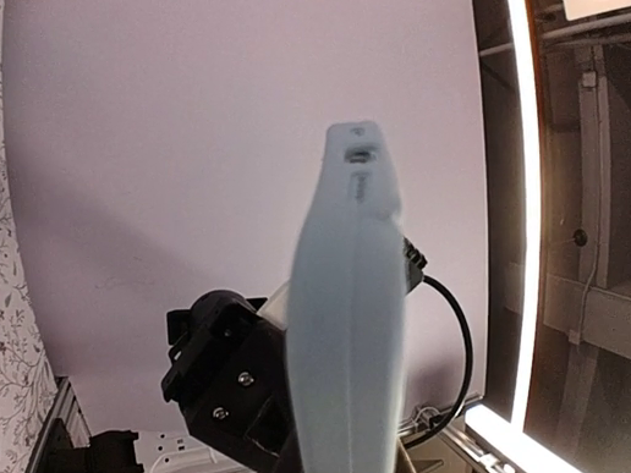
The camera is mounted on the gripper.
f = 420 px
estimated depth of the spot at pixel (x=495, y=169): 106 in.
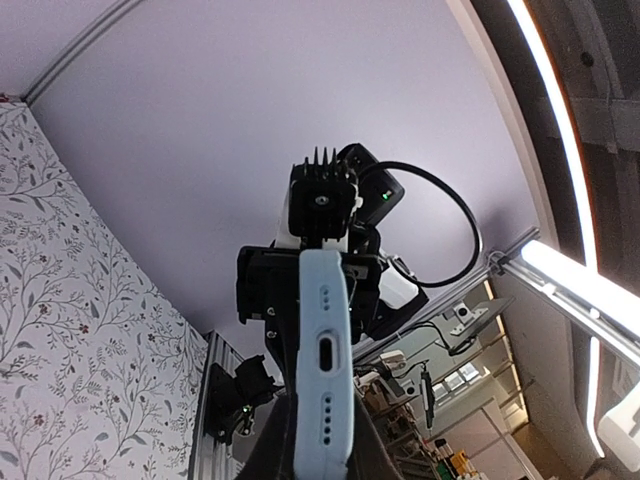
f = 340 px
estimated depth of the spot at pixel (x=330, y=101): 27 in.
